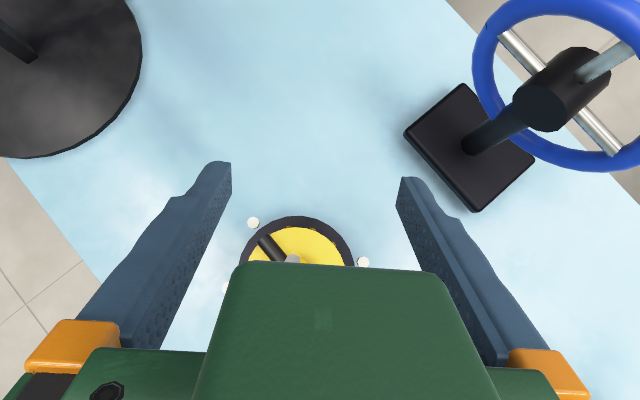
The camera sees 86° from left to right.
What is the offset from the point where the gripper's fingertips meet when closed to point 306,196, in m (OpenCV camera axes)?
(-0.014, 0.003, 0.251)

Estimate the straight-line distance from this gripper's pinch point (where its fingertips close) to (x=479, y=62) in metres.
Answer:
0.224

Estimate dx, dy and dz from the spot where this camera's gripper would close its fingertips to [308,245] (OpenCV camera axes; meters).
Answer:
(-0.008, 0.048, 0.143)

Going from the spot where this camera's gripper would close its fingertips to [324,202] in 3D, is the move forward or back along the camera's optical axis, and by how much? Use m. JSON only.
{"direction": "forward", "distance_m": 0.250}

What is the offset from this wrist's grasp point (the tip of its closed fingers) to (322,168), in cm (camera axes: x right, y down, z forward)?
(0.5, -3.1, 25.6)

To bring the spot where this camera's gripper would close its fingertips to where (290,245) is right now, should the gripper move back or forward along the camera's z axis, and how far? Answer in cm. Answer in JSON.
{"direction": "forward", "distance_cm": 14.2}

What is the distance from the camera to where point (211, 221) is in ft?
0.440

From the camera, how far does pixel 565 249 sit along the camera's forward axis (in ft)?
1.391

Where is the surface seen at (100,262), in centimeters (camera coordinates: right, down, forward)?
(-25.2, 7.2, 39.7)

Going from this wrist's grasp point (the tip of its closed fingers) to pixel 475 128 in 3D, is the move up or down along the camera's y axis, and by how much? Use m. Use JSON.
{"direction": "up", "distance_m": 0.071}

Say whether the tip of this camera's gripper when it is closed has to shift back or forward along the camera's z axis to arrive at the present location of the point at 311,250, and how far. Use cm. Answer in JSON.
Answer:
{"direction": "forward", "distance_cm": 14.3}

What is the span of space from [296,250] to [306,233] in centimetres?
1.8

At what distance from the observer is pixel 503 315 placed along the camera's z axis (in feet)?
0.292

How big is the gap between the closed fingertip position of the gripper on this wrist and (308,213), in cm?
24.9

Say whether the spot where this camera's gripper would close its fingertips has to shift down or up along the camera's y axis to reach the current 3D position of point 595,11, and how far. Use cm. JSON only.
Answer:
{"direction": "up", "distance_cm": 10.3}

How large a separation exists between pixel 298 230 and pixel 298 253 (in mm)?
21

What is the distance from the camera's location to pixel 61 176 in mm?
409

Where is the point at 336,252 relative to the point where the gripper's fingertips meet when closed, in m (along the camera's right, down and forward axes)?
(0.017, 0.055, 0.143)

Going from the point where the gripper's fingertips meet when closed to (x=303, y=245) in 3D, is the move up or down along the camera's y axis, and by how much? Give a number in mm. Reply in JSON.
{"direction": "down", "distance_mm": 48}

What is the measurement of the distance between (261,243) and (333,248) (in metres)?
0.064
